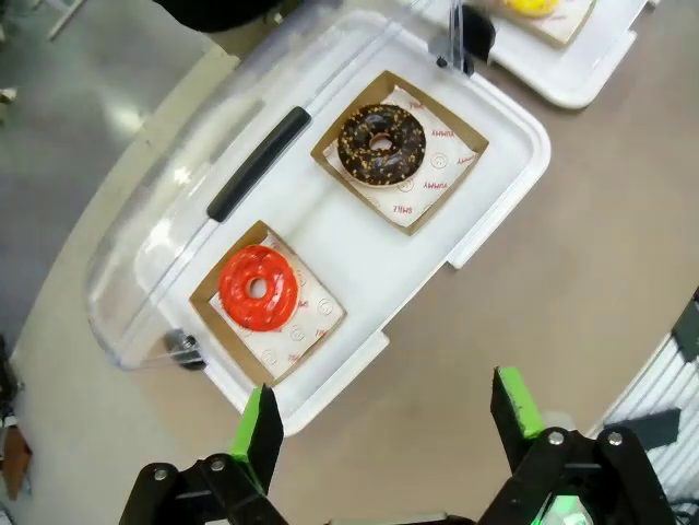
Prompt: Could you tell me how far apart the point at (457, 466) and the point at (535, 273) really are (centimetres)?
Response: 22.9 centimeters

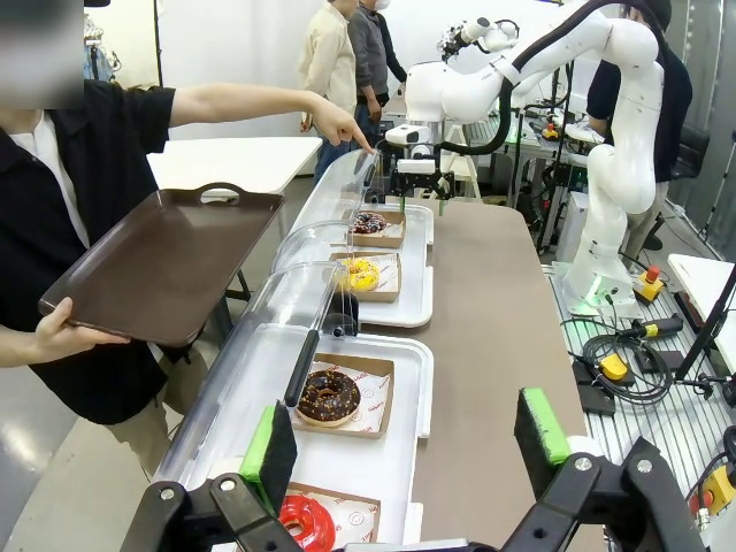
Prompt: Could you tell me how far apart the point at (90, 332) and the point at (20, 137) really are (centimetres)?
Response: 28.2 centimeters

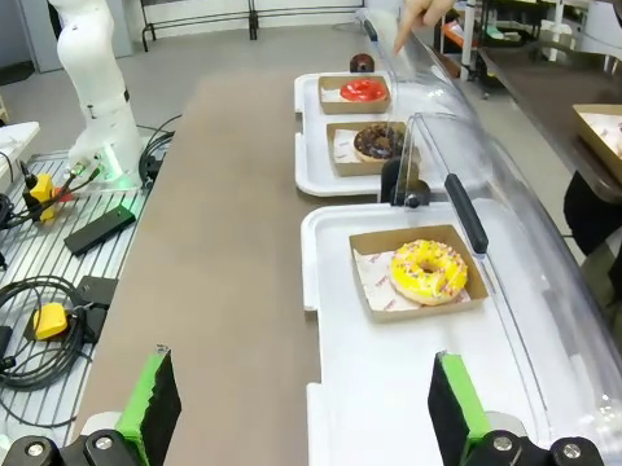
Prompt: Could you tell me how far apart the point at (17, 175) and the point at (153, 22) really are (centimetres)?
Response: 332.6 centimeters

